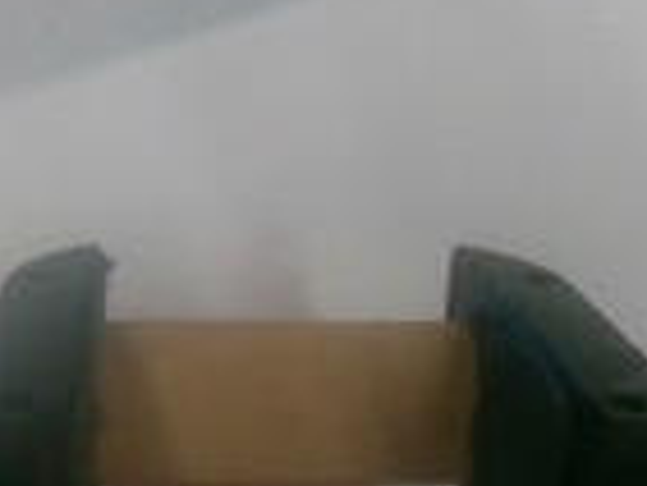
The camera is separated from pixel [484, 48] by 5.7 in.
Of the small tan wooden block at [277, 401] and the white paper sheet at [305, 98], the lower depth value goes to the small tan wooden block.
In the depth comparison of pixel [337, 410] and pixel [52, 66], the closer one is pixel [337, 410].
The distance between the lens and pixel [337, 213] is 5.3 in.
In camera coordinates, pixel [511, 43] has a depth of 5.7 in.
